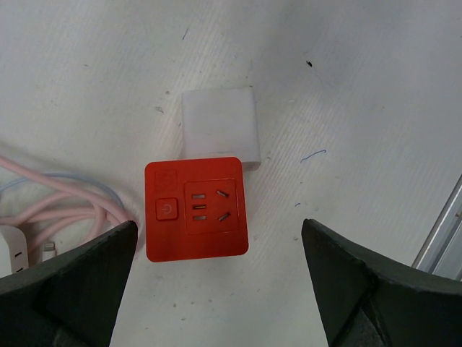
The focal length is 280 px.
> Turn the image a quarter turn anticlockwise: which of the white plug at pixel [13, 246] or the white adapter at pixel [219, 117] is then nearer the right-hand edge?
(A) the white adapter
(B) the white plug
(B)
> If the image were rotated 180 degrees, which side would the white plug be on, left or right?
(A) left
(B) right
(B)
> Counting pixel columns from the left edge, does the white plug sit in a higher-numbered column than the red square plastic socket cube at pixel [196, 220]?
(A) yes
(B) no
(B)
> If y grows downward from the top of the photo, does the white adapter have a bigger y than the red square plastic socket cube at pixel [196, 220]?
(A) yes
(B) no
(B)
